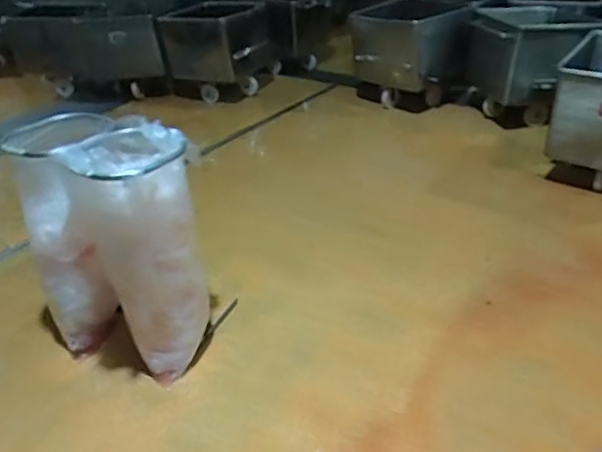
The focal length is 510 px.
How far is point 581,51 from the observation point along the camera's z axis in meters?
2.23

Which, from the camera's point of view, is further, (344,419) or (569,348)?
(569,348)

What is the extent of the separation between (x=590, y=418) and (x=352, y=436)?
77.9 centimetres

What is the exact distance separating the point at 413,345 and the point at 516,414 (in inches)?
15.07

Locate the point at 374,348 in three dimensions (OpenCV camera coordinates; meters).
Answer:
(0.255, 0.425, 1.741)

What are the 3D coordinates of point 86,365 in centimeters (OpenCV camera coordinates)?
(-75.1, 48.8, 179.6)

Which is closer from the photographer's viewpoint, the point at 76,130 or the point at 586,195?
the point at 76,130

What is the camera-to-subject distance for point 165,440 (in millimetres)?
1563

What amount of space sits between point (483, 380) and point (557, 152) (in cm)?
121.4

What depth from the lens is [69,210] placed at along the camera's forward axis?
162.1 centimetres

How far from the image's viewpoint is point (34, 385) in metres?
1.77

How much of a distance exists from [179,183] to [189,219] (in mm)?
129

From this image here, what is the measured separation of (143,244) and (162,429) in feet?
1.92

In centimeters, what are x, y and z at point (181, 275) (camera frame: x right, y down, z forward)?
(-39.5, 16.2, 168.3)

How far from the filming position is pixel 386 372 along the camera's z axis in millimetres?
1668

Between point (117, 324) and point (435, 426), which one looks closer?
point (435, 426)

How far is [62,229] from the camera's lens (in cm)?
166.3

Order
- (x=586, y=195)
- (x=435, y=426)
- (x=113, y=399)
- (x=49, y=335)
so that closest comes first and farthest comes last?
(x=435, y=426)
(x=113, y=399)
(x=49, y=335)
(x=586, y=195)

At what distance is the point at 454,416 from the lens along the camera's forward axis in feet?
5.14

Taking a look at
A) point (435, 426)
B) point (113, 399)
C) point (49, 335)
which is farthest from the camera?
point (49, 335)

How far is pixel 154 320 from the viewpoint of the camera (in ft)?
5.56

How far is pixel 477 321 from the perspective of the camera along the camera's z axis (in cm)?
186.2

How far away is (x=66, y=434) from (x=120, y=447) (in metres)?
0.17
